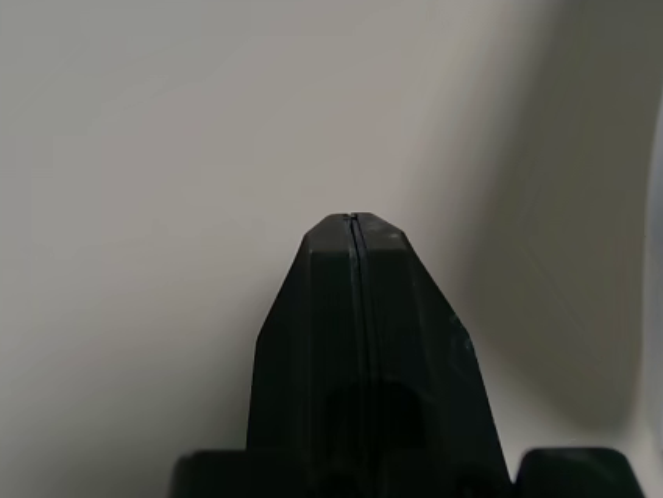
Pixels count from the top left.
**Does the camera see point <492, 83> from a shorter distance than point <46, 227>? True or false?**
False.

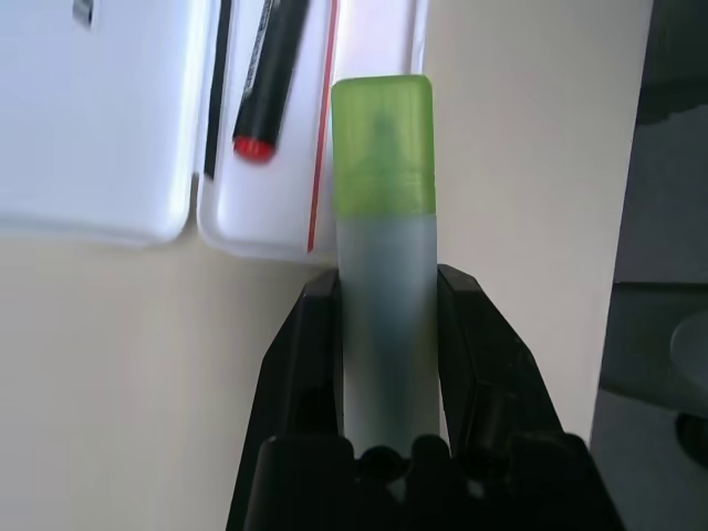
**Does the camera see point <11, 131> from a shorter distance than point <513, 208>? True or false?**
True.

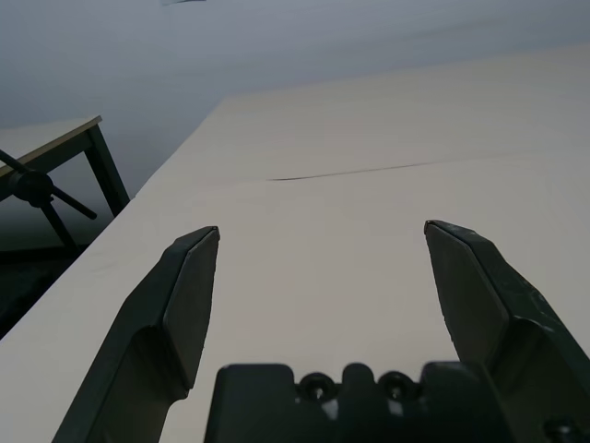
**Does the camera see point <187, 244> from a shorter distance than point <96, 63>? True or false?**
True.

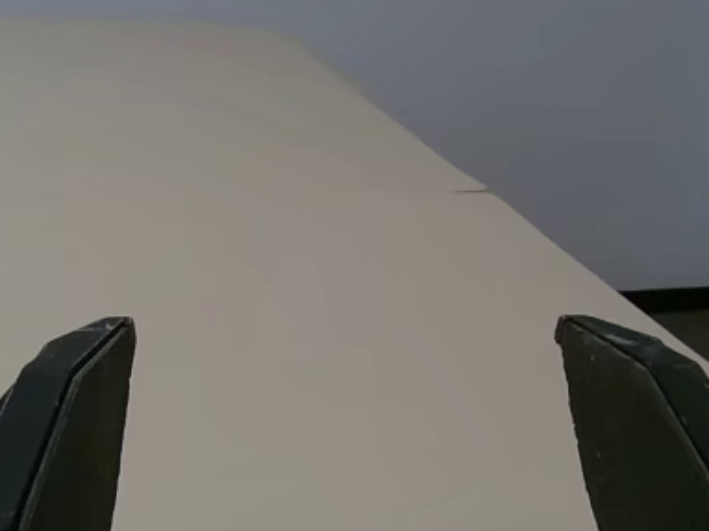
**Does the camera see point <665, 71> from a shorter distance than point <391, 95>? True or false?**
False.

